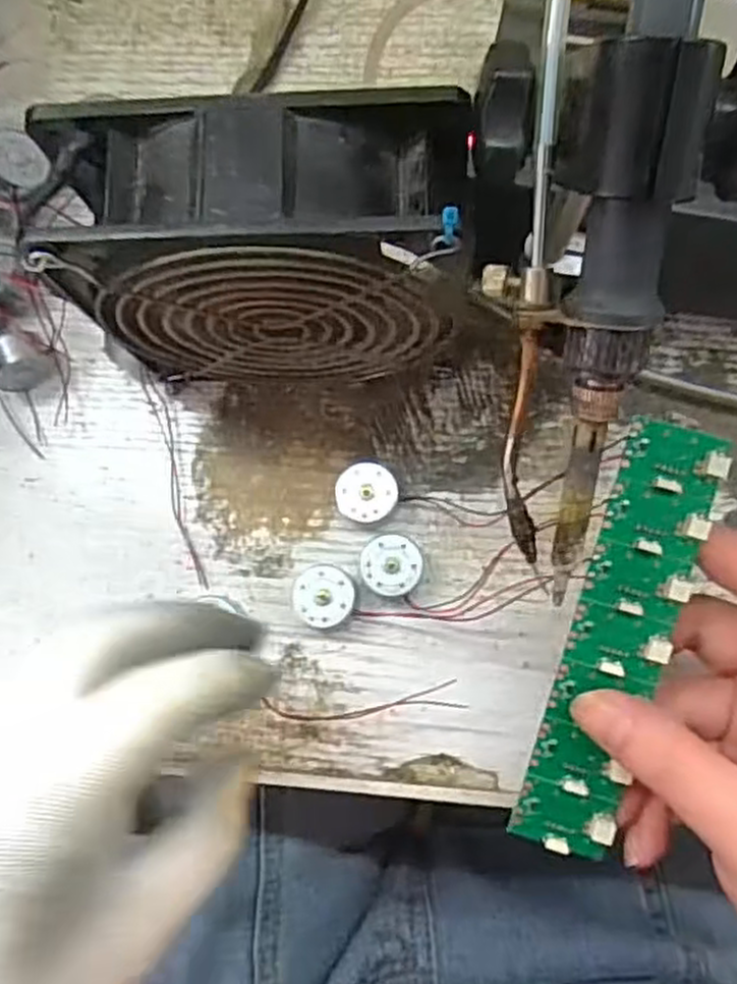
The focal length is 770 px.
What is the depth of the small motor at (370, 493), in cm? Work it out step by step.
Edge pixels: (334, 493), (399, 493)
Actual span ≈ 2.5 cm
Span in the image = 399 - 334 = 65 px
Distance = focal length · actual span / span in the image = 770 · 2.5 / 65 = 29.6 cm
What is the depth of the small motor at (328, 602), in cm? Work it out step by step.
Edge pixels: (324, 564), (324, 631)
Actual span ≈ 2.5 cm
Span in the image = 631 - 564 = 67 px
Distance = focal length · actual span / span in the image = 770 · 2.5 / 67 = 28.7 cm
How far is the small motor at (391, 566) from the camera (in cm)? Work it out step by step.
Edge pixels: (391, 533), (391, 599)
Actual span ≈ 2.5 cm
Span in the image = 599 - 533 = 66 px
Distance = focal length · actual span / span in the image = 770 · 2.5 / 66 = 29.2 cm
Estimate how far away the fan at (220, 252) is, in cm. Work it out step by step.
Edge pixels: (20, 243), (467, 243)
Actual span ≈ 14.9 cm
Span in the image = 467 - 20 = 447 px
Distance = focal length · actual span / span in the image = 770 · 14.9 / 447 = 25.7 cm
